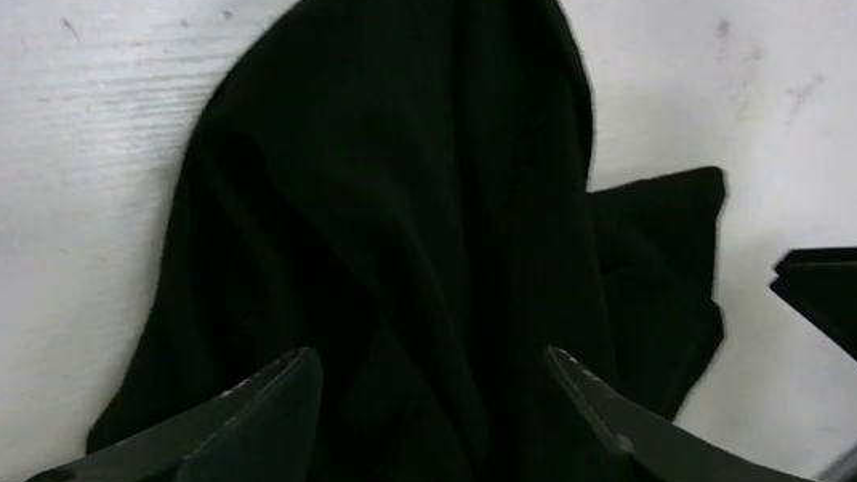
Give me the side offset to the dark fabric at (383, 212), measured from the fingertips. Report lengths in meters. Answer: Left by 0.012 meters.
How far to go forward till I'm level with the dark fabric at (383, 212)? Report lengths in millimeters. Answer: About 42 millimeters.
